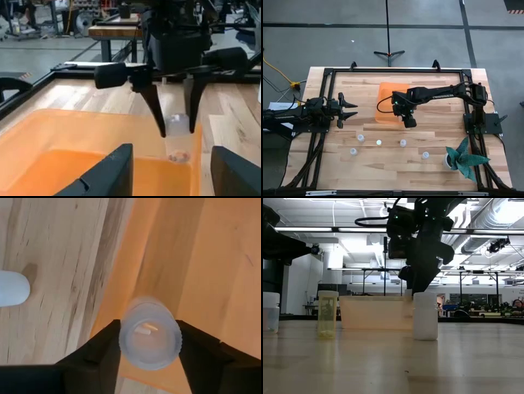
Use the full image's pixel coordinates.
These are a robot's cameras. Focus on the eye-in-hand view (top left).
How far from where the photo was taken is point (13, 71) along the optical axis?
3244mm

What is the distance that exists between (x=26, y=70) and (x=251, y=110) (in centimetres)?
308.7

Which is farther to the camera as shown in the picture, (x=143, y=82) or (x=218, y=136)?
(x=218, y=136)

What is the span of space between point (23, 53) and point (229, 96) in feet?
12.909

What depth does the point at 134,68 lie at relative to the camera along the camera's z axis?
0.336 meters

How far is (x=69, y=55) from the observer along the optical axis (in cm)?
385.0

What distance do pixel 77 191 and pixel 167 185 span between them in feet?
1.001

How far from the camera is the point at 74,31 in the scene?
15.556 ft

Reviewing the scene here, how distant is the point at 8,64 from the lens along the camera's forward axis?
353.4cm

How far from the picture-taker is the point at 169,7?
285mm

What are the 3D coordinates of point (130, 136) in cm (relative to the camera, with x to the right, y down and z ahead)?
(0.1, 5.9, 41.8)

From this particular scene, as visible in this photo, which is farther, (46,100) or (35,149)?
(46,100)

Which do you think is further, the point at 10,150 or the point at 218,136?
the point at 218,136

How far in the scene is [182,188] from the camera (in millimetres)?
346

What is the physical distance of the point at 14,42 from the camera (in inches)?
190.01

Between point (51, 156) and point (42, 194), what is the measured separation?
9.0 centimetres

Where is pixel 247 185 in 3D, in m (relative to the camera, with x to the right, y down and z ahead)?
(0.032, 0.024, 0.072)
